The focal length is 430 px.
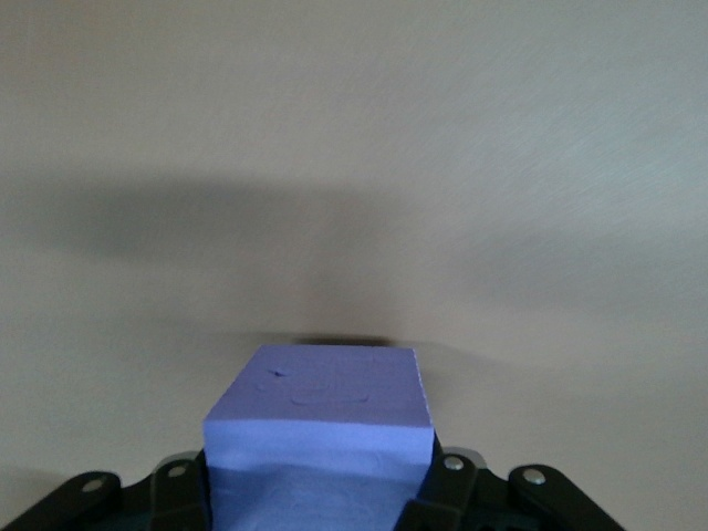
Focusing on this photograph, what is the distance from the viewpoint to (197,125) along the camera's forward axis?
16.7 cm

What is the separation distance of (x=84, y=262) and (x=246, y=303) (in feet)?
0.24

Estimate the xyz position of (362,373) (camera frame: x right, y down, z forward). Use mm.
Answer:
(2, 33, 135)

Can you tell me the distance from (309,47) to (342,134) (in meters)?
0.03

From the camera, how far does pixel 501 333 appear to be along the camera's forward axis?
0.18 meters

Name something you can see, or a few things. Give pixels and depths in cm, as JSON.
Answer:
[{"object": "purple block", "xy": [316, 430], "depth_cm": 10.4}]

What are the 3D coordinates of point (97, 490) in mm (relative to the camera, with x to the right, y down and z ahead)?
(-62, 54, 102)

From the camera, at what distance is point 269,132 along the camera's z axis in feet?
0.54

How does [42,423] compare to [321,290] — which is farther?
[42,423]

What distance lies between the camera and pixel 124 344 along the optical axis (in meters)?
0.19

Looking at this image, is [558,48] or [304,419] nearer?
[304,419]

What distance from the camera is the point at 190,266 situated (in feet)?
0.58

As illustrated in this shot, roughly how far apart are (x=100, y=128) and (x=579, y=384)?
0.728 feet

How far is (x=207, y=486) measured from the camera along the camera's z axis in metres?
0.11

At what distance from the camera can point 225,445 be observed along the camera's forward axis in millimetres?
106

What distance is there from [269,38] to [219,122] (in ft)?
0.12

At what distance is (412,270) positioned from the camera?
0.568 ft

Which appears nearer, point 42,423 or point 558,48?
point 558,48
